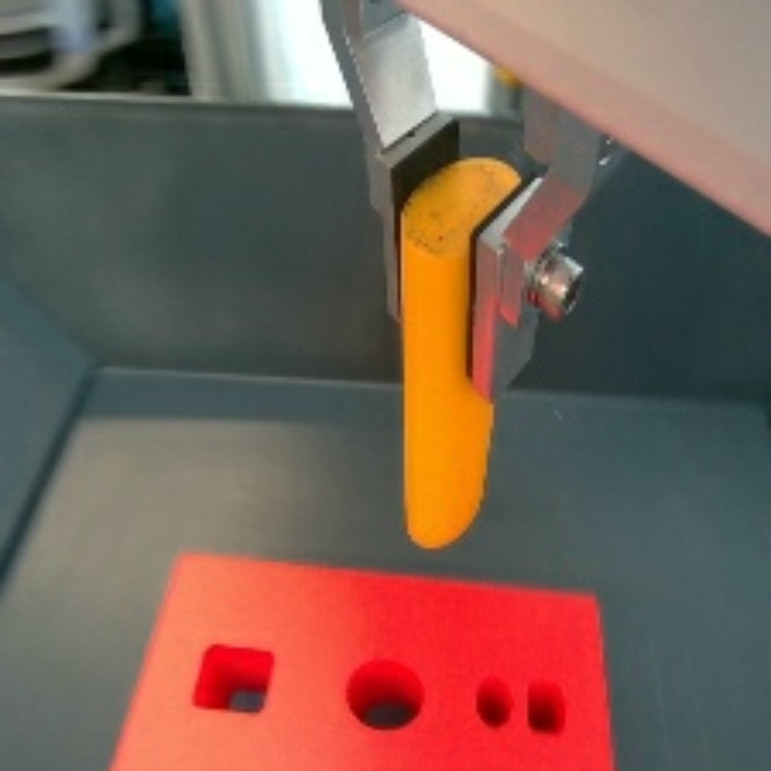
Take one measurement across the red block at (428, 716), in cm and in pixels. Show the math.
Actual size ≈ 22.7 cm
Opposite edges: (131, 716), (608, 716)
Apparent size = 608 - 131 = 477 px
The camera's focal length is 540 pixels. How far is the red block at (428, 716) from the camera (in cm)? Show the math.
Depth = focal length * actual size / apparent size = 540 * 22.7 / 477 = 25.7 cm
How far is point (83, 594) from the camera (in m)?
0.331
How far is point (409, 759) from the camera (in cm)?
24.5
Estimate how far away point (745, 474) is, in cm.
38.6
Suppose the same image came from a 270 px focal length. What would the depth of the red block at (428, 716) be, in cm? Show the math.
Depth = focal length * actual size / apparent size = 270 * 22.7 / 477 = 12.8 cm
